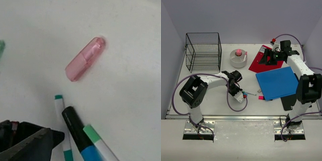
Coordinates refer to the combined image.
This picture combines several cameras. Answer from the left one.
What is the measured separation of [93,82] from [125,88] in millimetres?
58

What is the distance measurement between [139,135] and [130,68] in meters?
0.09

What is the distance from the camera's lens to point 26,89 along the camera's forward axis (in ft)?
1.70

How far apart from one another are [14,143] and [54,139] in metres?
0.07

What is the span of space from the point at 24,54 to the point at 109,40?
0.20m

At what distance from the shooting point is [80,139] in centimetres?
40.0

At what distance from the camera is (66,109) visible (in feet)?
1.40

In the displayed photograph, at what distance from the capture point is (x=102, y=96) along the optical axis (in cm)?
38.1

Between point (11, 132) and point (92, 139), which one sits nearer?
point (11, 132)

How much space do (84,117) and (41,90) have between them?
111 millimetres

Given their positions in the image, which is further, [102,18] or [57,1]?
[57,1]

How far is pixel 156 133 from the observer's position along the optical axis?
12.59 inches

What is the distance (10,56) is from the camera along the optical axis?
547mm

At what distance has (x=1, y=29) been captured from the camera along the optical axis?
0.56 metres

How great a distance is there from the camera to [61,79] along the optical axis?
443 mm

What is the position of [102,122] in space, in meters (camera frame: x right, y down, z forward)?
(0.032, 0.062, 0.385)

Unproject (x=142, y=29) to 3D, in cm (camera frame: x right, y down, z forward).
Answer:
(7.7, -6.3, 32.5)

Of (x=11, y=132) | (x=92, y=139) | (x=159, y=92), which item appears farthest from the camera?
(x=92, y=139)

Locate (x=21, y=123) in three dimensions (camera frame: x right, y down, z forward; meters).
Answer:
(-0.079, 0.059, 0.374)

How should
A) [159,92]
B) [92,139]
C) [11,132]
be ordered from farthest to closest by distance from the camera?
1. [92,139]
2. [11,132]
3. [159,92]

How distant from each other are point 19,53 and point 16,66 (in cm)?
2.8

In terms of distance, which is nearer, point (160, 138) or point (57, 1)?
point (160, 138)

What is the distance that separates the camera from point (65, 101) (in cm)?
44.1
